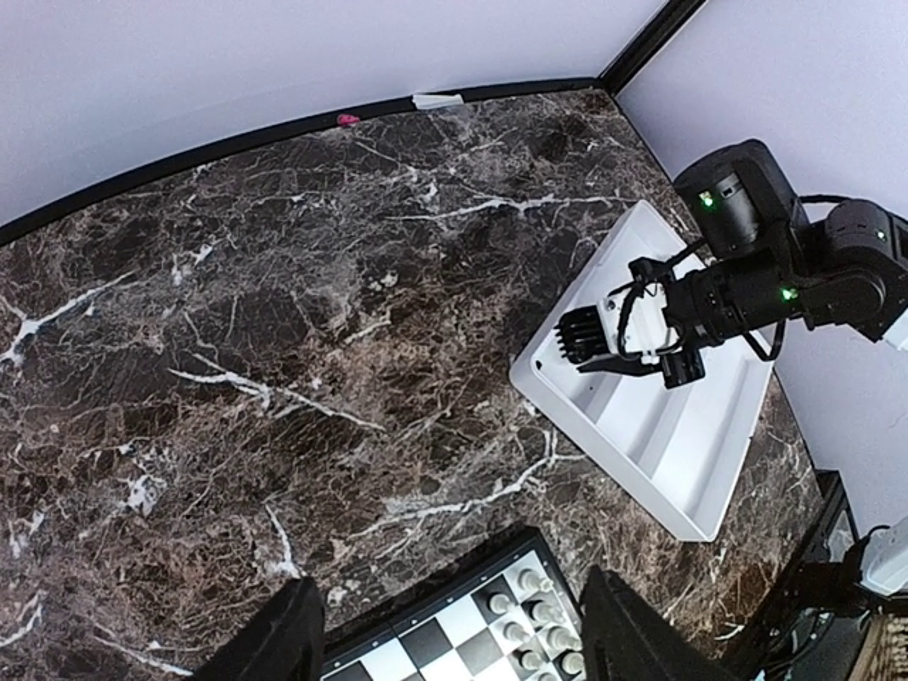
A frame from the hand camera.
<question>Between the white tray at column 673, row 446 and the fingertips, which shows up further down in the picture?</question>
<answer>the fingertips</answer>
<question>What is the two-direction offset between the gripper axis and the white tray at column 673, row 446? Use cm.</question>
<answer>23.5 centimeters right / 19.7 centimeters down</answer>
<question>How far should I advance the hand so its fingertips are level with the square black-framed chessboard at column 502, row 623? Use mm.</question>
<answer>approximately 155 millimeters</answer>
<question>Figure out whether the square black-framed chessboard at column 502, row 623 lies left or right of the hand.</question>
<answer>right</answer>
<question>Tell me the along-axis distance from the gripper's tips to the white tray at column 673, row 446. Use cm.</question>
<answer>approximately 31.4 centimeters</answer>
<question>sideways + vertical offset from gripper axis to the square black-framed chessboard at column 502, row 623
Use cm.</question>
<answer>4.4 centimeters right / 24.9 centimeters down</answer>
